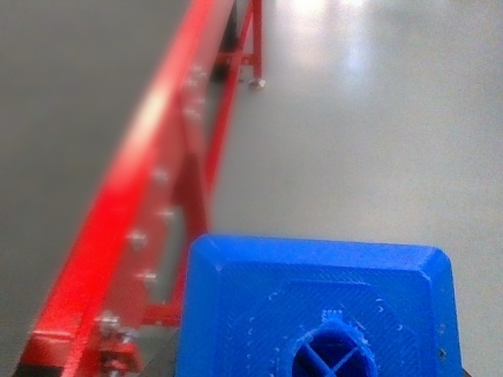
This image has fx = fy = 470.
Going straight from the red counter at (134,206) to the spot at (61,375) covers 0.16 meters.
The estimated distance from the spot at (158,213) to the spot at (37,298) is 0.16 meters.
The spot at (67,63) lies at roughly 0.63 meters from the camera.
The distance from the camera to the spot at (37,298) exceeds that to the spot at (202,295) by 0.26 meters.
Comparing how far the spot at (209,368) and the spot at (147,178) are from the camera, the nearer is the spot at (209,368).
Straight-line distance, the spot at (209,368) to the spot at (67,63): 0.64 meters.
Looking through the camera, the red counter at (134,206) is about 0.41 meters away.
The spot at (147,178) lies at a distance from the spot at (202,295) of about 0.38 meters.
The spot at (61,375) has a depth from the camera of 0.29 meters.
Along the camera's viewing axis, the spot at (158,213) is 0.47 meters out.
